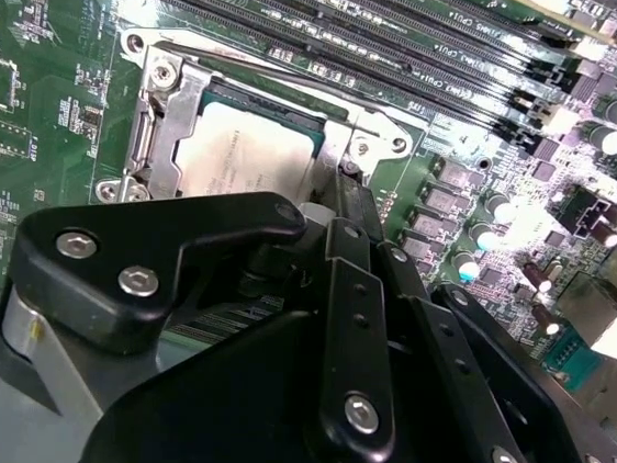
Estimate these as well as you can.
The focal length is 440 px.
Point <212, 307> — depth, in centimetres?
10.5 centimetres
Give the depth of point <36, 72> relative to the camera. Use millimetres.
148 millimetres
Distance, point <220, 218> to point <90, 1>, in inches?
3.7 inches
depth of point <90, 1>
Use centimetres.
13.8 centimetres
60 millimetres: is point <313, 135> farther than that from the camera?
yep
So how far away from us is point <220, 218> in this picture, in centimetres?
9.9 centimetres
